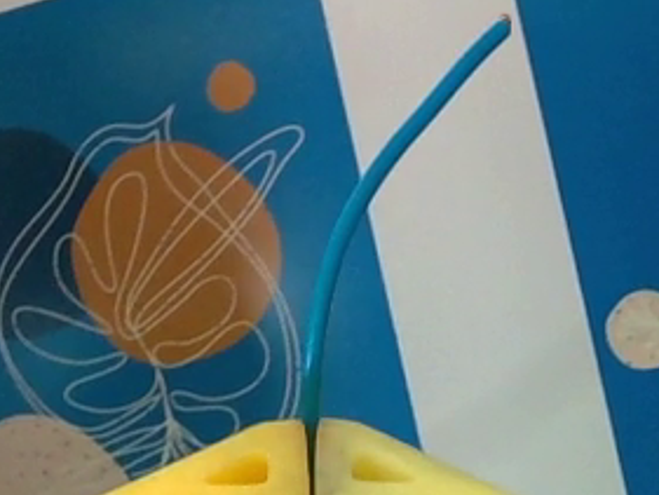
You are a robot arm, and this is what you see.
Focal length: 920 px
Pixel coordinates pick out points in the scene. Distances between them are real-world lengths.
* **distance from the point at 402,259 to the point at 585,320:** 12.2 centimetres.
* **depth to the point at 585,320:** 59.9 centimetres.
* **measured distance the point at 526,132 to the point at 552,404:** 17.6 centimetres.
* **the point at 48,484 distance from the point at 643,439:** 43.3 centimetres.
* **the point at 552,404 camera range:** 61.3 centimetres.
